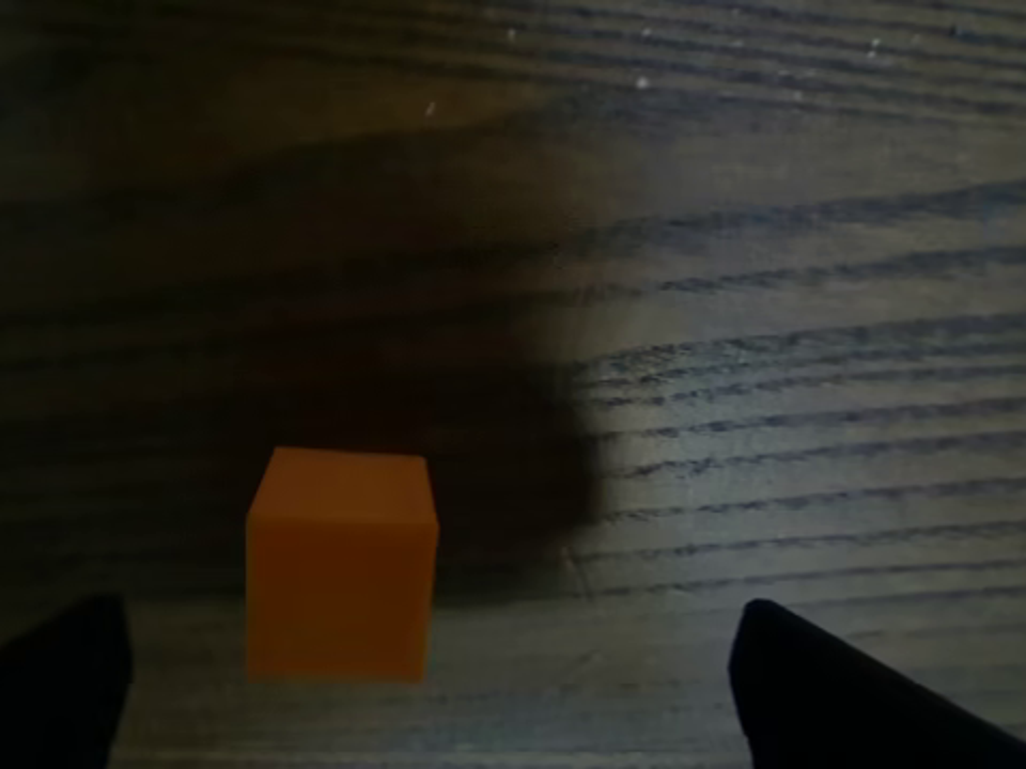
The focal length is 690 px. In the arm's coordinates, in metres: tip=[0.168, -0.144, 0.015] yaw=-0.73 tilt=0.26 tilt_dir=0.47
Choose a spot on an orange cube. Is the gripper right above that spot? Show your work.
Orange cube: pixel (340, 560)
Where the gripper would land: (423, 640)
Offset right in the picture ≈ -0.012 m
Offset up in the picture ≈ 0.012 m
Picture right, in the arm's axes = (cos(yaw), sin(yaw)) = (cos(-0.73), sin(-0.73)) = (0.745, -0.667)
Picture up, in the arm's axes = (-sin(yaw), cos(yaw)) = (0.667, 0.745)
Move = offset right × picture right + offset up × picture up = -0.012 × (0.745, -0.667) + 0.012 × (0.667, 0.745) = (-0.001, 0.017) m
Goal = tip + move = (0.168, -0.144) + (-0.001, 0.017) = (0.167, -0.127) m
Length of the move = √((-0.001)² + 0.017²) = 0.017 m
Lined up (within 0.02 m)? 0.017 < 0.02, so yes
